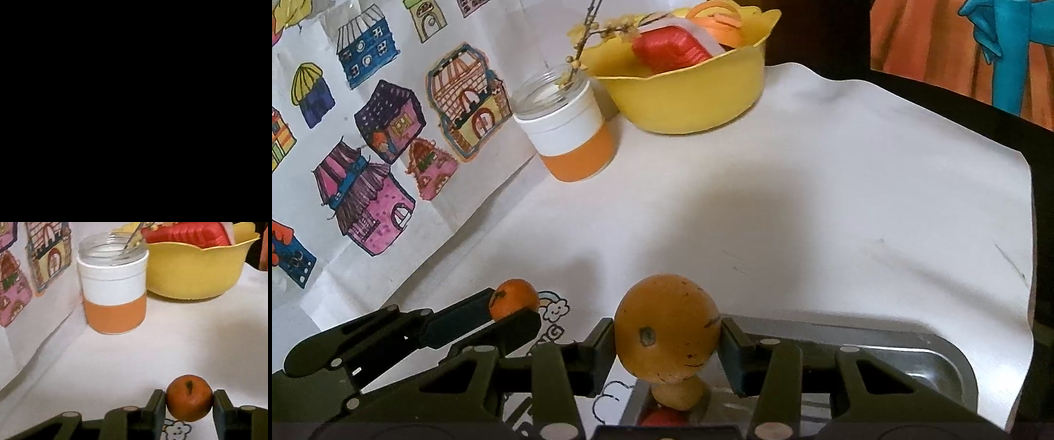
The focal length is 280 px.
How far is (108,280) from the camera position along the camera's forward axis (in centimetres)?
29.0

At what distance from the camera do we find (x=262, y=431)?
0.080 metres

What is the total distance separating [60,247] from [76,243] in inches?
1.38

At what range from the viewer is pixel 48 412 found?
0.237 meters

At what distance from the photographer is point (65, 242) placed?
0.285 m

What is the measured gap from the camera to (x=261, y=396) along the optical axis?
23.4 centimetres

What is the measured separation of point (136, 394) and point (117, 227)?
260 millimetres

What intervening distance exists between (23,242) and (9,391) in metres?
0.135

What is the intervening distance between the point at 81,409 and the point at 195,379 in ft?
0.408

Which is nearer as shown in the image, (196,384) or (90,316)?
(196,384)

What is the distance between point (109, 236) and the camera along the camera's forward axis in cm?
32.2

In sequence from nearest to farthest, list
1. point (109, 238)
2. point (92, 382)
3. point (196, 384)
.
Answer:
point (196, 384), point (92, 382), point (109, 238)

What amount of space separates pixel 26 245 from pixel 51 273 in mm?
48

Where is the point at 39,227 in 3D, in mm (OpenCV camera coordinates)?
(-93, -95, 237)

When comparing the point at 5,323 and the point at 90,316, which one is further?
the point at 90,316

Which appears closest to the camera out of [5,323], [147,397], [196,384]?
[196,384]

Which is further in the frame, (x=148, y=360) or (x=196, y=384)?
(x=148, y=360)

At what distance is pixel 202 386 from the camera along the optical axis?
15.4 centimetres

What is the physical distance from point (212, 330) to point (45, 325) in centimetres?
19.6

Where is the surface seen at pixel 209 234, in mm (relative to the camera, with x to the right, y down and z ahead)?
(95, -127, 334)

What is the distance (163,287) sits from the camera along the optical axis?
37.1 centimetres

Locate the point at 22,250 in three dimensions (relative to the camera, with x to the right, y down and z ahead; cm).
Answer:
(-10.0, -6.9, 22.1)

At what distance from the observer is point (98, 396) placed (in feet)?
0.831
